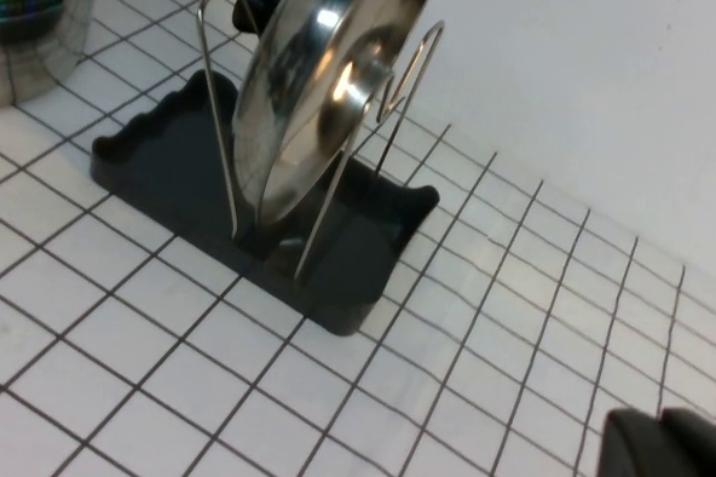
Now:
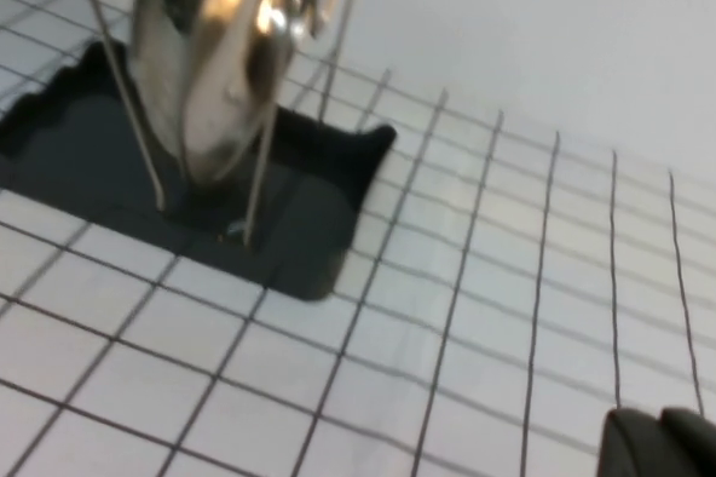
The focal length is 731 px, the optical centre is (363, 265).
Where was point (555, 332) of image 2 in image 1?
[538, 397]
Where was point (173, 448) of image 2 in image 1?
[212, 438]
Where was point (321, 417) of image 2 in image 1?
[328, 435]
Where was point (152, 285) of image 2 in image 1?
[217, 298]
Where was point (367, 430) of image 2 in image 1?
[362, 453]
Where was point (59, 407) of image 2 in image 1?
[134, 388]
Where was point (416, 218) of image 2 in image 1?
[443, 273]
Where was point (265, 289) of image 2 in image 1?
[304, 318]
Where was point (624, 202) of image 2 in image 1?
[632, 287]
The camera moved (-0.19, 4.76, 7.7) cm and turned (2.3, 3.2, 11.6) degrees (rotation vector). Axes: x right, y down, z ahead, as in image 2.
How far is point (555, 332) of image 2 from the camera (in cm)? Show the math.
Same point in image 1: (538, 397)
Lens distortion: small
Corrected for the turn = (538, 397) rotated by (-2.3, -3.2, -11.6) degrees = (522, 392)
Shift in y = 392 − 332 = 60 px
Pixels from centre = 392 − 265 = 127 px
Depth = (focal length × move down − pixels from centre × move ahead) / shift = (731 × 4.76 − 127 × 7.7) / 60 = (3479.56 − 977.9) / 60 = 2501.66 / 60 = 41.7 cm
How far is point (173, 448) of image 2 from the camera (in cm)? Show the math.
Same point in image 1: (212, 438)
Lens distortion: small
Corrected for the turn = (212, 438) rotated by (-2.3, -3.2, -11.6) degrees = (209, 503)
Shift in y = 503 − 448 = 55 px
Pixels from centre = 503 − 265 = 238 px
Depth = (focal length × move down − pixels from centre × move ahead) / shift = (731 × 4.76 − 238 × 7.7) / 55 = (3479.56 − 1832.6) / 55 = 1646.96 / 55 = 29.9 cm
